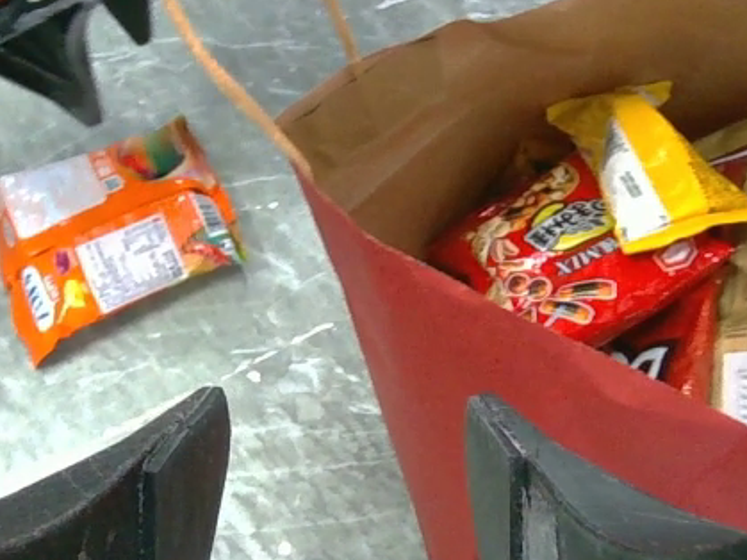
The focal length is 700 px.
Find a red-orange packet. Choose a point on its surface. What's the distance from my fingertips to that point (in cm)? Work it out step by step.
Where the fingertips would meet: pixel (358, 397), depth ≈ 14.9 cm
Red-orange packet: pixel (100, 229), depth ≈ 46.3 cm
Ahead = object depth - fingertip depth = 46.3 - 14.9 = 31.4 cm
Right of the fingertips ≈ -17.8 cm
Down from the fingertips ≈ -7.5 cm
Straight-line distance = sqrt(ahead^2 + right^2 + down^2) = sqrt(31.4^2 + (-17.8)^2 + (-7.5)^2) = 36.9 cm
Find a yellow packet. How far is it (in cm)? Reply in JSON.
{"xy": [664, 193], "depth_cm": 32.3}
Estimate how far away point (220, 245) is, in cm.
47.2
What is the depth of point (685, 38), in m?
0.324
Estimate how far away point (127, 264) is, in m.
0.456
